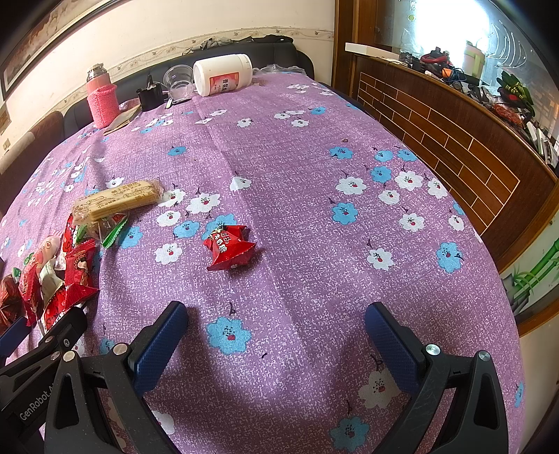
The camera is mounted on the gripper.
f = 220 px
**Is point <243, 61> in excess of 50cm from the lens? (Y/N)**
N

**Figure out whether point <238, 167> or point <271, 348> is nearer the camera.**
point <271, 348>

**Along the viewing direction, how far away is point <281, 317>?**
10.9cm

**Along the viewing direction, how far away is point <288, 410>?**
7.9cm

